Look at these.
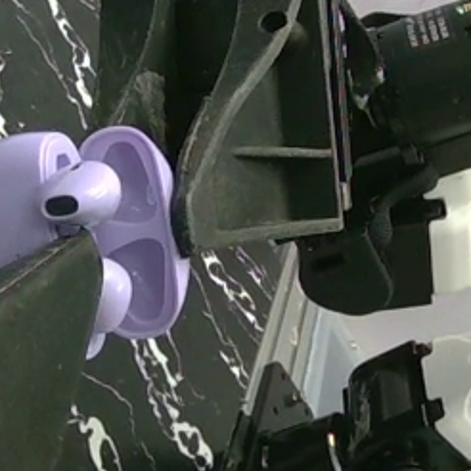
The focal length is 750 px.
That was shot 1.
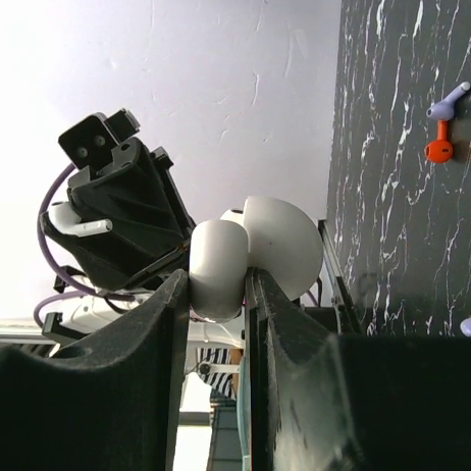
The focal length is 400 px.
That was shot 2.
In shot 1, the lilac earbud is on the left.
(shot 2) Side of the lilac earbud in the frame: right.
